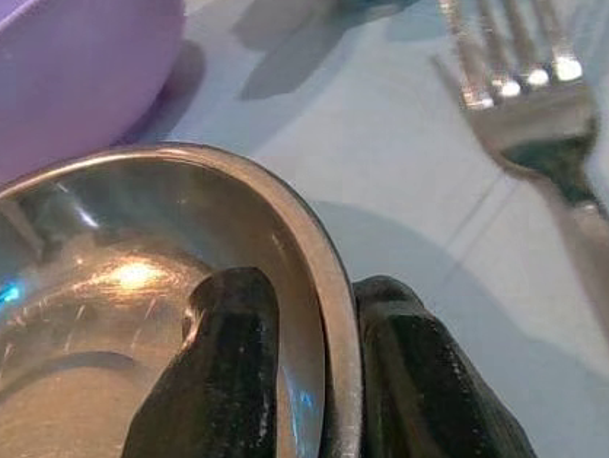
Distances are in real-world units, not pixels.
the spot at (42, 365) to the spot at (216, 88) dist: 0.116 m.
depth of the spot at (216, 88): 0.220 m.
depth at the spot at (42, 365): 0.157 m.
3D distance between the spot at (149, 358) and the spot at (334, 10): 0.139 m.
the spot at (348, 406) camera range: 0.073 m.
